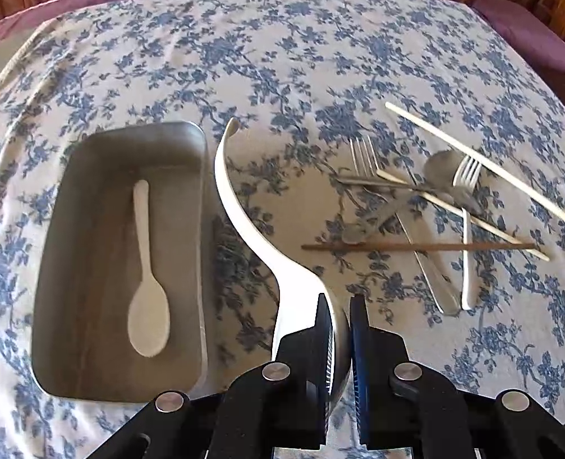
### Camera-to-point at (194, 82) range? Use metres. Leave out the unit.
0.379

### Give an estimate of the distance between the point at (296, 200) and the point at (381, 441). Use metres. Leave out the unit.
0.239

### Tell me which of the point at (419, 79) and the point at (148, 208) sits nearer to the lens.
point at (148, 208)

